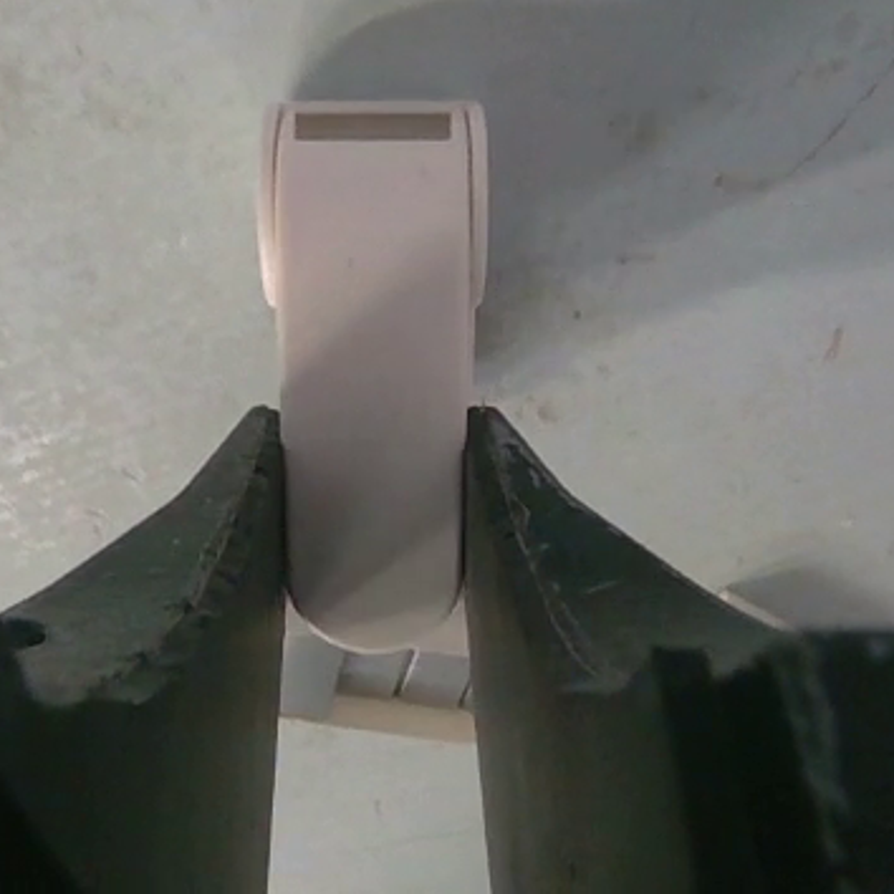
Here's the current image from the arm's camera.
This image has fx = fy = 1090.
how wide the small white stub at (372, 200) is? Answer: Approx. 0.021 meters
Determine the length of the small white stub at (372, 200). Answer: Approx. 0.066 meters
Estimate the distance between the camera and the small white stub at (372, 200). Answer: Approx. 0.122 meters
